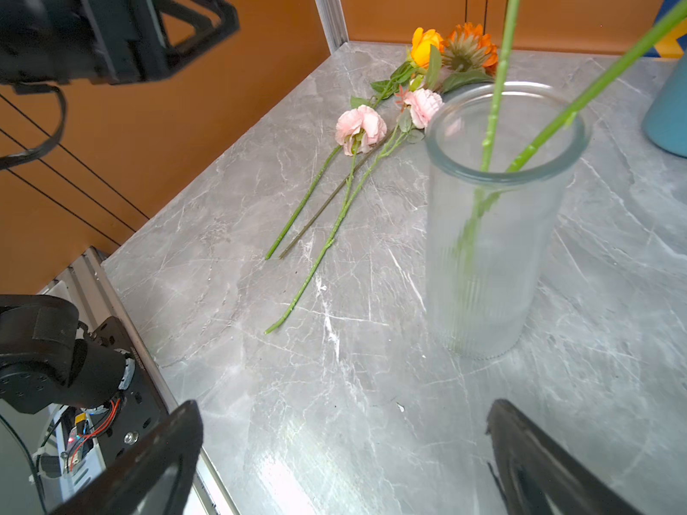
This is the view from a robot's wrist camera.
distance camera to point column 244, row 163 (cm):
55.2
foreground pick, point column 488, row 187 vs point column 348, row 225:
point column 488, row 187
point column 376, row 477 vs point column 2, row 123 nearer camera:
point column 376, row 477
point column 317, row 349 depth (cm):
31.8
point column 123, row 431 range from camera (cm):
32.9
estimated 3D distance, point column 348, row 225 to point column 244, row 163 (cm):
28.2
